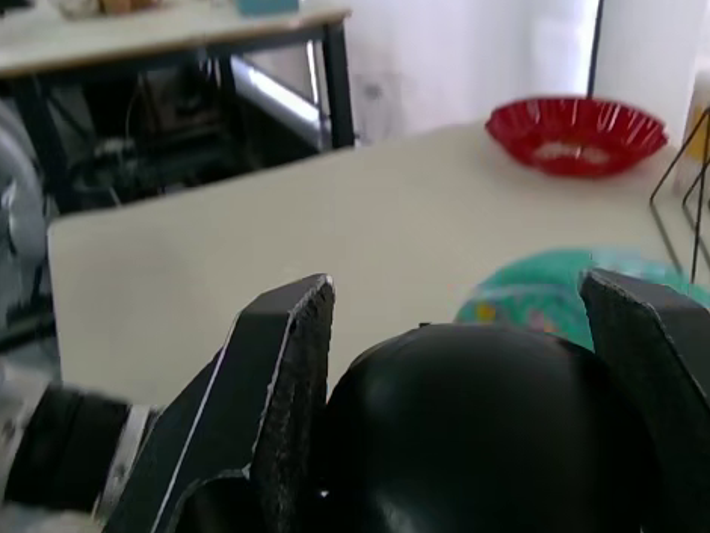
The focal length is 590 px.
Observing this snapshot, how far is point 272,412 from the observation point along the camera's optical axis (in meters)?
0.065

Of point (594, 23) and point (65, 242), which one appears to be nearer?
point (65, 242)

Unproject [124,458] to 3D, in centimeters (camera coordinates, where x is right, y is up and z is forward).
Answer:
(-11.4, -9.5, 30.6)

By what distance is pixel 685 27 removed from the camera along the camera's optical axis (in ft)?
2.619

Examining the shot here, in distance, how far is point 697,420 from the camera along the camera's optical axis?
61mm

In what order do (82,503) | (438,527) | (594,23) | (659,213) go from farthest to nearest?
1. (594,23)
2. (659,213)
3. (82,503)
4. (438,527)

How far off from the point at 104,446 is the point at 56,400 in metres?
0.032

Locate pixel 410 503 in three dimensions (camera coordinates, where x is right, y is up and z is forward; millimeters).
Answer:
(6, -26, 66)

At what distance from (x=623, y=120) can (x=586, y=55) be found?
0.772 feet

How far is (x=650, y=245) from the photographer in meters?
0.588

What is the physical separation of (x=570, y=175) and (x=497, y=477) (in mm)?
718

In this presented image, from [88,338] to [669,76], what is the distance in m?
0.833

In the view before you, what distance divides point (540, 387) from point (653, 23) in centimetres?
95.3

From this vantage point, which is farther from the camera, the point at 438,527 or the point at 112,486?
the point at 112,486

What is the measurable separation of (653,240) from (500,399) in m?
0.597

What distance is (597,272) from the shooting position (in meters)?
0.093

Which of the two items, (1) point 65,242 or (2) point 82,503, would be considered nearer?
(2) point 82,503

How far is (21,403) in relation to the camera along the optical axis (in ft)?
0.970

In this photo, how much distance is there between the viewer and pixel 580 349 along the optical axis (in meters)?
0.086

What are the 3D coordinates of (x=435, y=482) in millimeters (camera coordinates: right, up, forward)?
(9, -24, 66)

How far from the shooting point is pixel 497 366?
0.251 feet

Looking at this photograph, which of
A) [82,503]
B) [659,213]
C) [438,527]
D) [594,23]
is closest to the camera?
[438,527]

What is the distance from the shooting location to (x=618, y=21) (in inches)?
35.29
